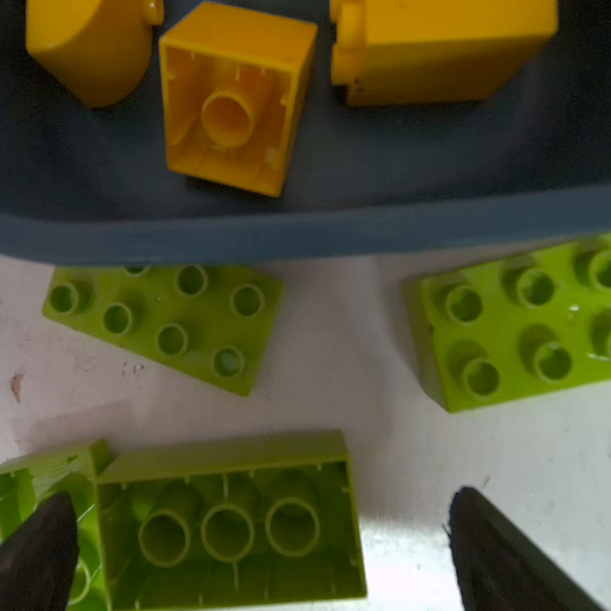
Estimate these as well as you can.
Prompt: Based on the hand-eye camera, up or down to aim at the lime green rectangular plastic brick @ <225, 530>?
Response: down

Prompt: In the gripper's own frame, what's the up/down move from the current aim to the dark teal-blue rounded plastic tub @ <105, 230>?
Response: up 6.7 cm

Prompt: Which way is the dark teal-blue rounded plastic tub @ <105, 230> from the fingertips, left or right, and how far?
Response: left 2.1 cm

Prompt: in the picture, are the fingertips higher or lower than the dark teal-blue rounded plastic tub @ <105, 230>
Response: lower

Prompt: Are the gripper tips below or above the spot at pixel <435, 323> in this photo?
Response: below

